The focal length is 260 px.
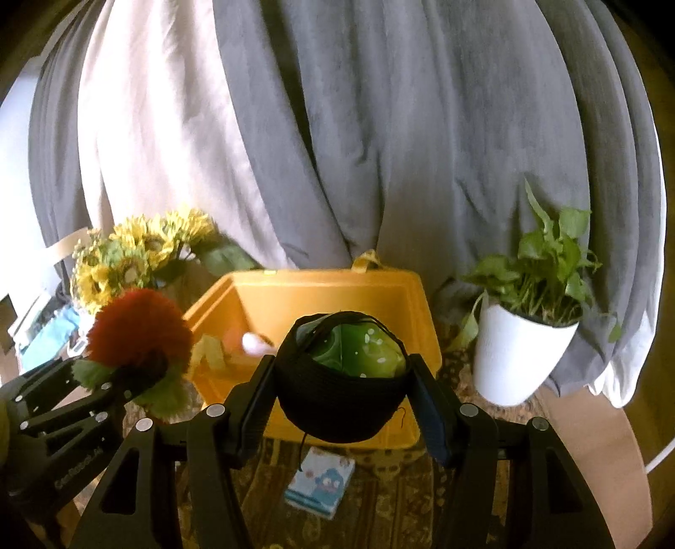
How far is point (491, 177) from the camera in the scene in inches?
11.72

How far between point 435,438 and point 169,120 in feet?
1.73

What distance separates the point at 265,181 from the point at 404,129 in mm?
227

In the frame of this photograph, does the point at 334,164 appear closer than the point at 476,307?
No

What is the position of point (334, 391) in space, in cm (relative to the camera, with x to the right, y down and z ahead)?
(-0.2, 3.5, 8.6)

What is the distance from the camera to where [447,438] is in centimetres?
6.2

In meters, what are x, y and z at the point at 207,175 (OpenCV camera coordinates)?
(-0.223, -0.192, 0.361)

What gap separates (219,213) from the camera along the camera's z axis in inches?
15.62

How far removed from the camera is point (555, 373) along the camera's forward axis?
0.29 m

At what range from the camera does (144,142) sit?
1.093ft

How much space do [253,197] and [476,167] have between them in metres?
0.39

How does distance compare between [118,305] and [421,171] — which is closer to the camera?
[118,305]

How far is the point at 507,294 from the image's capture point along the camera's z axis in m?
0.24

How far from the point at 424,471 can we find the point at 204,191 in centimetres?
51.4

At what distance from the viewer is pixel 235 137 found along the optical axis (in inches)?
15.30

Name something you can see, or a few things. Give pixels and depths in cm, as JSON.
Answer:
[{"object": "patterned rug", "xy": [380, 507], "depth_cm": 20.1}, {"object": "black knitted pouch", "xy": [338, 401], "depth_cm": 8.6}, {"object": "leafy green plant", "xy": [551, 259], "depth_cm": 19.1}]

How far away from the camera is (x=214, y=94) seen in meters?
0.33

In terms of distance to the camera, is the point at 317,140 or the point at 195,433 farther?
the point at 317,140
